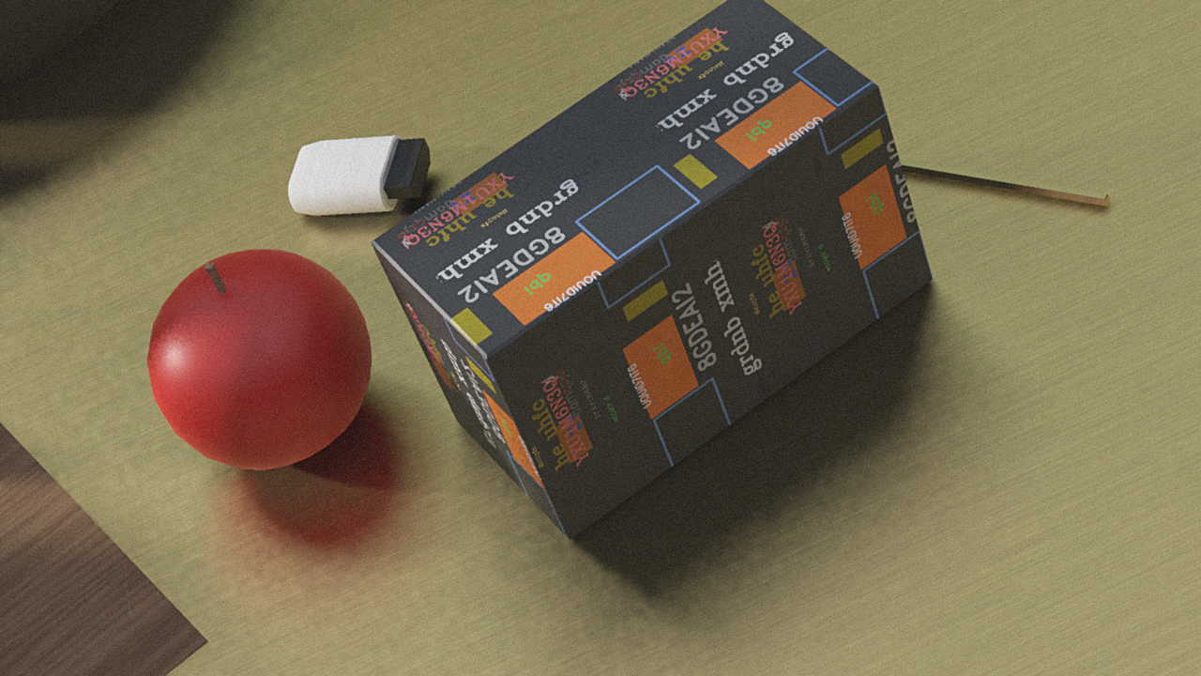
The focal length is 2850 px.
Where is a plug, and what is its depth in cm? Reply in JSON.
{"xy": [357, 175], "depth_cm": 87.1}
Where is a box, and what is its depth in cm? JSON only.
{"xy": [660, 258], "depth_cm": 73.0}
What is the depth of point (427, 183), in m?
0.880
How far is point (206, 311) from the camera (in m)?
0.783
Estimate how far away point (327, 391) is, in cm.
78.5
